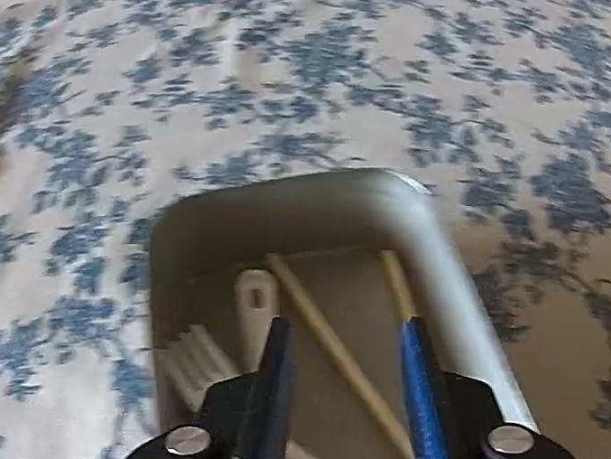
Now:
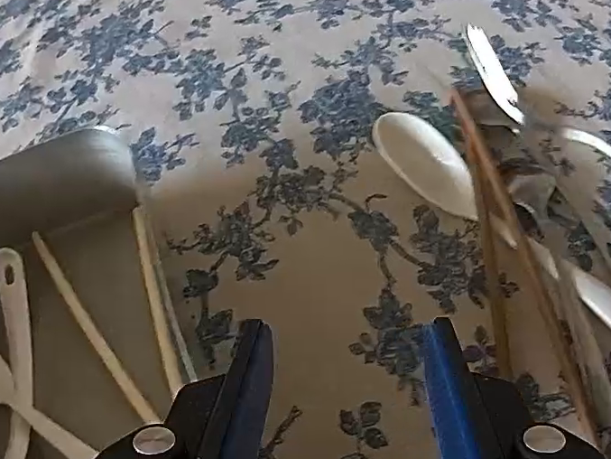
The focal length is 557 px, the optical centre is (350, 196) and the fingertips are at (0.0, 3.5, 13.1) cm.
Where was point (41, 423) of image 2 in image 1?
out of view
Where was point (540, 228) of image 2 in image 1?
out of view
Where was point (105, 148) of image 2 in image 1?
[391, 193]
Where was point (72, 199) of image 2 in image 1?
[331, 231]
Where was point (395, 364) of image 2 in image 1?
out of view
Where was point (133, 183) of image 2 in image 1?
[399, 229]
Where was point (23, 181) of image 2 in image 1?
[289, 204]
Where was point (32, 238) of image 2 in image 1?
[270, 260]
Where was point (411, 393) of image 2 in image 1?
out of view
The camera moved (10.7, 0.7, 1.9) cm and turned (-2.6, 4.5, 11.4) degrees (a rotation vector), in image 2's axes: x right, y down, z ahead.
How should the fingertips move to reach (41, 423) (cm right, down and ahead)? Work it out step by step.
In image 1: out of view, so can't triangulate
Estimated depth ≈ 18.0 cm
Right of the camera ≈ -12.1 cm
Down from the camera ≈ 8.8 cm
From the fingertips = (right, down, depth) − fingertips = (-12.1, 8.8, 18.0) − (0.0, 3.5, 13.1) = (-12.1, 5.3, 4.9) cm
Between the fingers? no
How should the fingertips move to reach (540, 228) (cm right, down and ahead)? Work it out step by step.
In image 1: out of view, so can't triangulate
Estimated depth ≈ 24.8 cm
Right of the camera ≈ 8.9 cm
Down from the camera ≈ 1.5 cm
From the fingertips = (right, down, depth) − fingertips = (8.9, 1.5, 24.8) − (0.0, 3.5, 13.1) = (8.9, -2.0, 11.7) cm
Between the fingers? no
